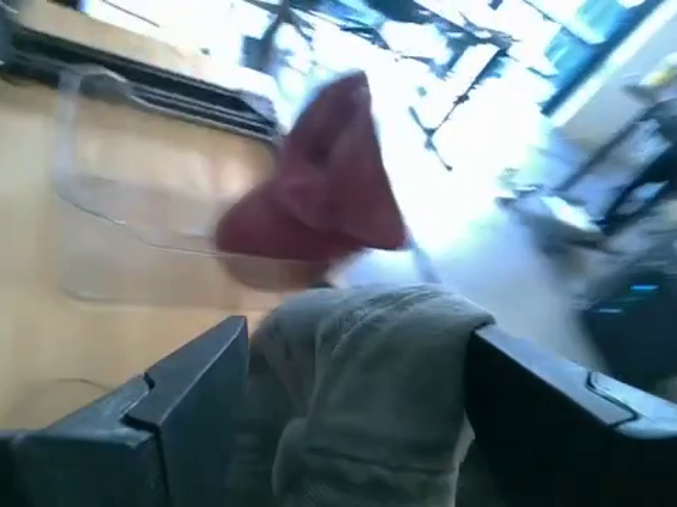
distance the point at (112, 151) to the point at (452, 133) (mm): 3258
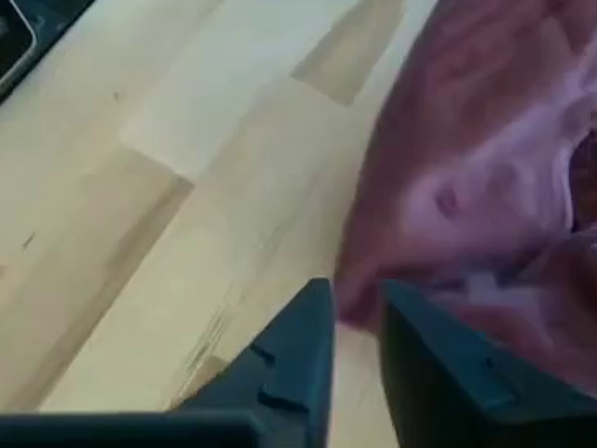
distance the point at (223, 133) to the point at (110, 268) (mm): 76
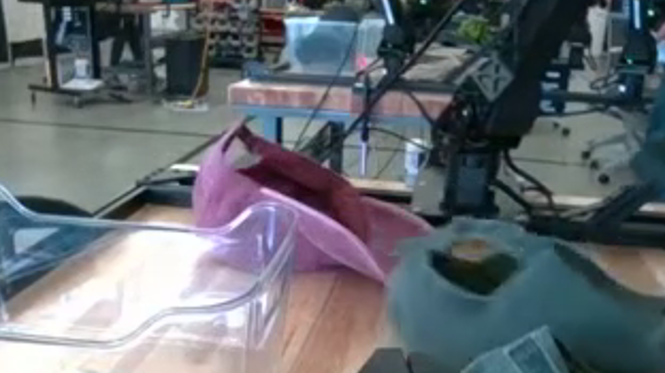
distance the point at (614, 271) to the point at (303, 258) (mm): 286
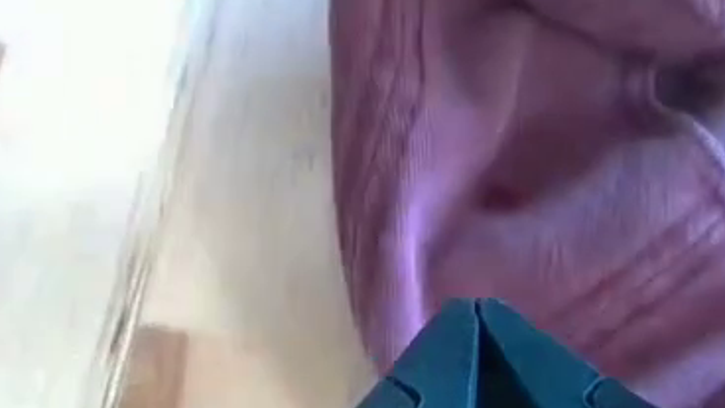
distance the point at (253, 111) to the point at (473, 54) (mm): 53
